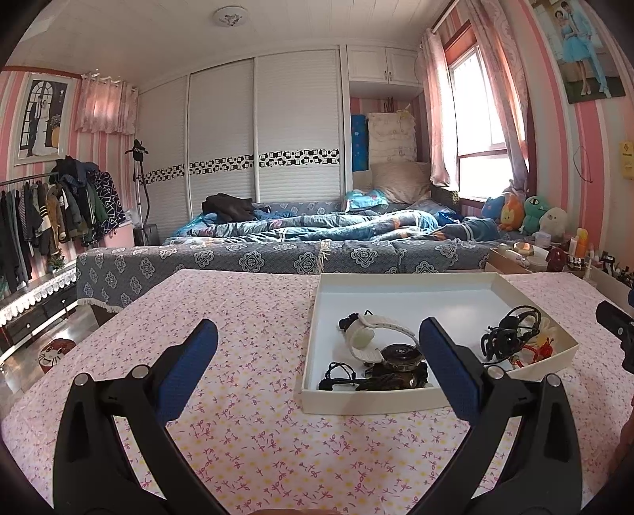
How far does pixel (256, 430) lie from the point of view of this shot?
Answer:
approx. 16 cm
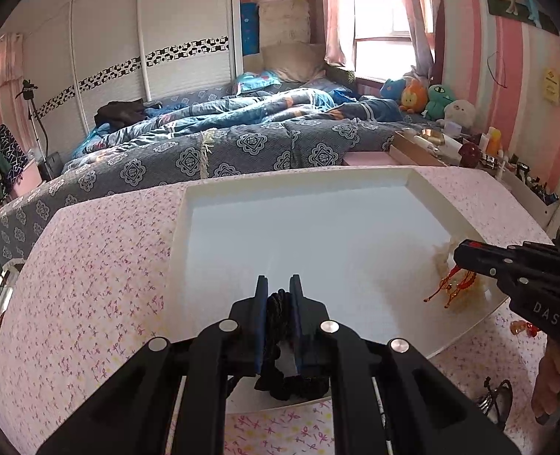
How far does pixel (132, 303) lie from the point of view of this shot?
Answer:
approx. 17 cm
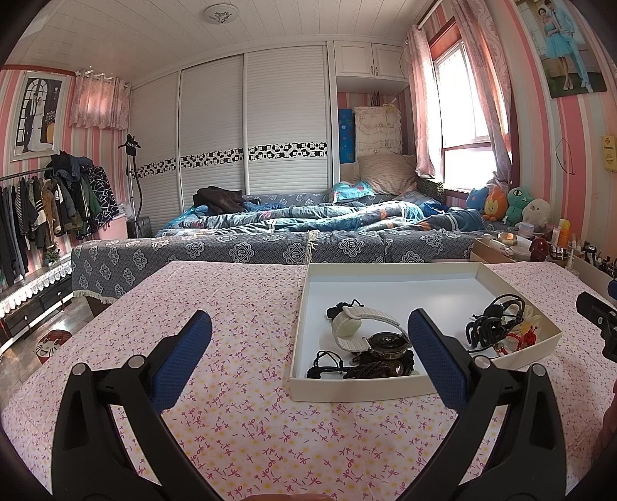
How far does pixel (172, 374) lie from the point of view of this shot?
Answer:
approx. 6 cm
